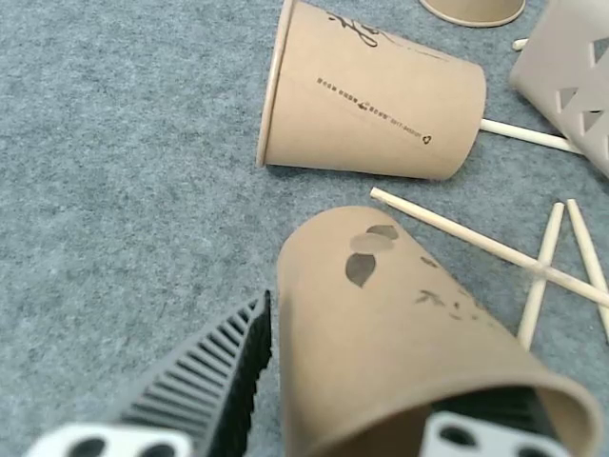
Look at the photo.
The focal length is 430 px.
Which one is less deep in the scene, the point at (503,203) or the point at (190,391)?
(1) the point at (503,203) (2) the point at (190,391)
2
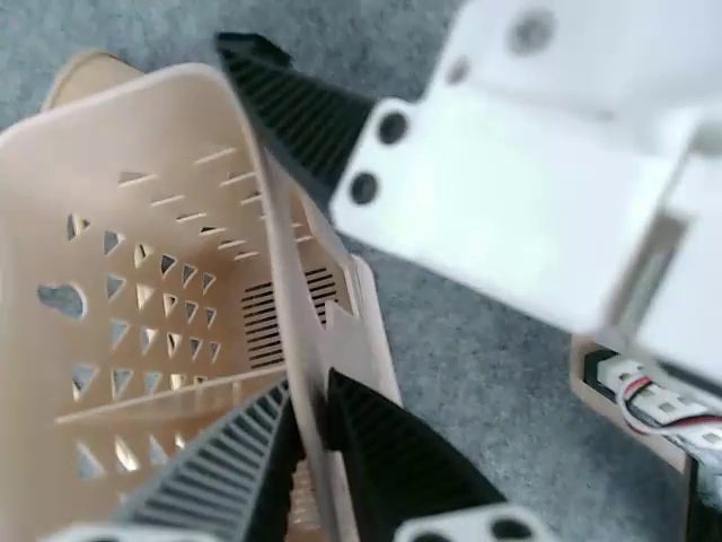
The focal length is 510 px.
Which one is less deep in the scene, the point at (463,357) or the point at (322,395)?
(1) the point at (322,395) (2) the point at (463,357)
1
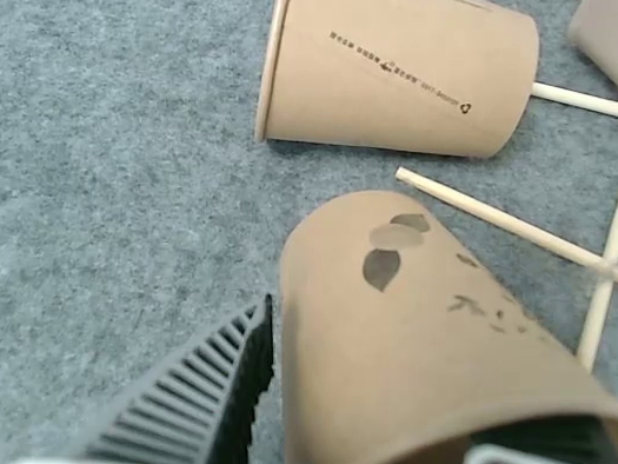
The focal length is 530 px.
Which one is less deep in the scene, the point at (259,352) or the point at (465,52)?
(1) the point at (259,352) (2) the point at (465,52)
1
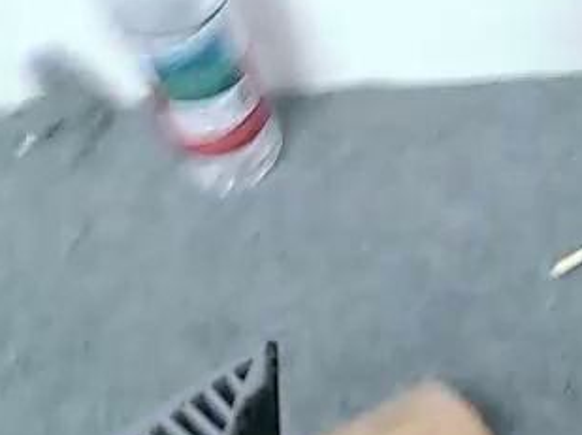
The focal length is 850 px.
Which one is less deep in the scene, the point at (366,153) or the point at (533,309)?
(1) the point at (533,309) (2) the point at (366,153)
1
